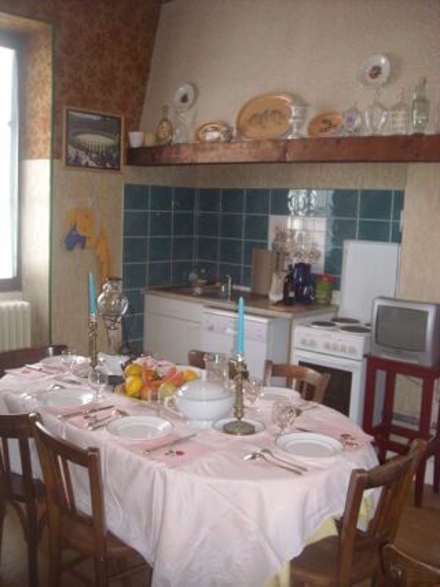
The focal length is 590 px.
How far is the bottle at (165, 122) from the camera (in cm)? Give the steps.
Edge pixels: (164, 106), (164, 144)
Physical size ≈ 28.1 cm
Size in pixels = 144 − 106 = 38 px
Depth = focal length × physical size / size in pixels = 590 × 28.1 / 38 = 436.3 cm
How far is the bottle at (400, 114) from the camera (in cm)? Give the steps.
Edge pixels: (401, 88), (401, 135)
Physical size ≈ 25.8 cm
Size in pixels = 135 − 88 = 47 px
Depth = focal length × physical size / size in pixels = 590 × 25.8 / 47 = 323.9 cm
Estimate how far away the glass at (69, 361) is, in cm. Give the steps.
Edge pixels: (67, 348), (67, 371)
Physical size ≈ 10.9 cm
Size in pixels = 371 − 348 = 23 px
Depth = focal length × physical size / size in pixels = 590 × 10.9 / 23 = 279.6 cm
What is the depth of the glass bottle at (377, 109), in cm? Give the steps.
Edge pixels: (376, 89), (375, 135)
Physical size ≈ 23.7 cm
Size in pixels = √((376 − 375)² + (135 − 89)²) = 46 px
Depth = focal length × physical size / size in pixels = 590 × 23.7 / 46 = 304.0 cm
